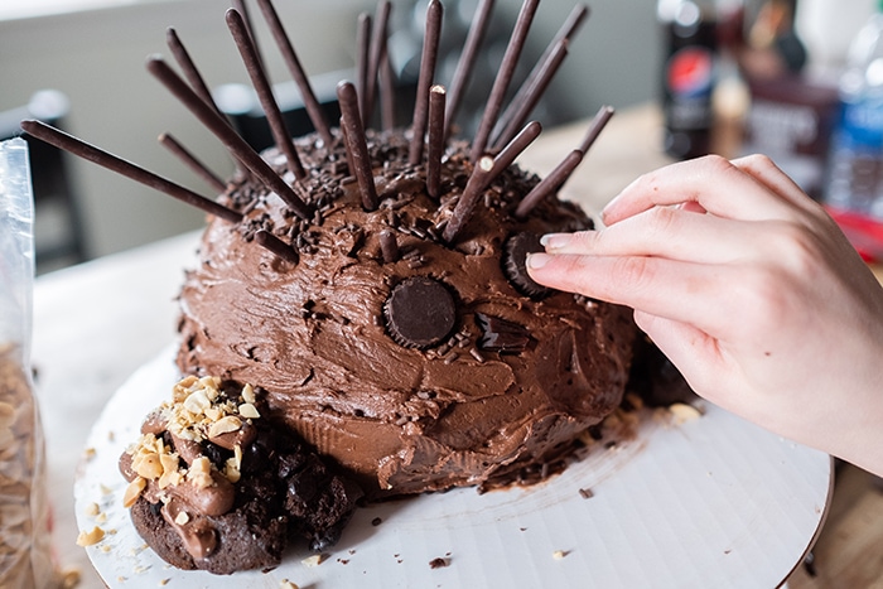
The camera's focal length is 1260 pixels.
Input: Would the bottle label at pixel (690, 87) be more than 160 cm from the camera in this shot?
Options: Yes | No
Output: No
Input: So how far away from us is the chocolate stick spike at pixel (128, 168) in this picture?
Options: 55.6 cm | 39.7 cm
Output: 55.6 cm
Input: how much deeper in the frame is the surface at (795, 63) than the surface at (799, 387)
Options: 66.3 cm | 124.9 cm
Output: 66.3 cm
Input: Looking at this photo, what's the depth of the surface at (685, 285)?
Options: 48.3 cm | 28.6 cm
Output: 48.3 cm
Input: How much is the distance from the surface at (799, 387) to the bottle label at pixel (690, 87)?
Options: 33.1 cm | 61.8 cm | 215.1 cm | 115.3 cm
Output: 61.8 cm
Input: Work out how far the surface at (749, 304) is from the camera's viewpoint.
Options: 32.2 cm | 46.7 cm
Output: 46.7 cm
